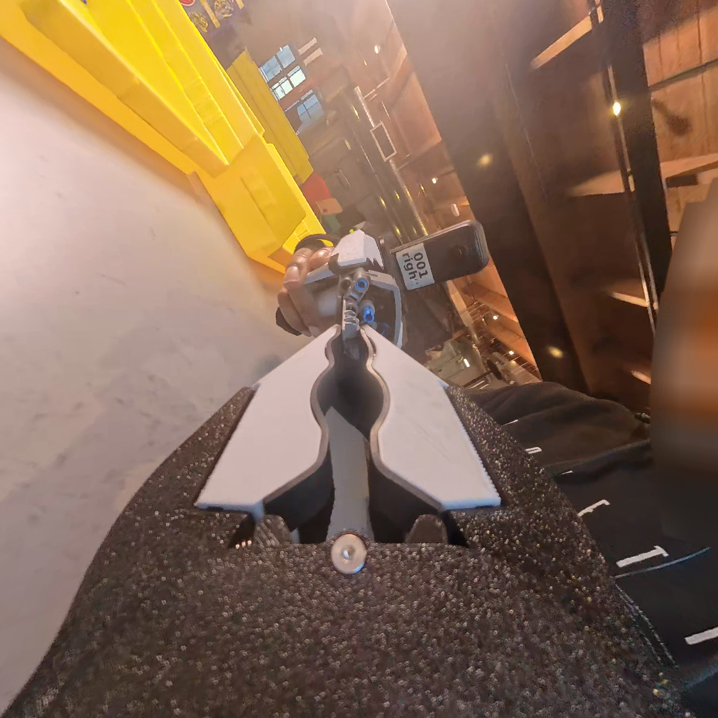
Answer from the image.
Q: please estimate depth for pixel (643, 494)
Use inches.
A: 9.7 in
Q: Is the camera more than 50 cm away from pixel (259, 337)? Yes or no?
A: no
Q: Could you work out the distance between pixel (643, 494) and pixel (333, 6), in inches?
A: 231.4 in
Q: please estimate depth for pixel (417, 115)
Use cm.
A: 460.7 cm
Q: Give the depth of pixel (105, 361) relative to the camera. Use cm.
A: 14.5 cm
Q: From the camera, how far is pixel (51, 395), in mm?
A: 117 mm
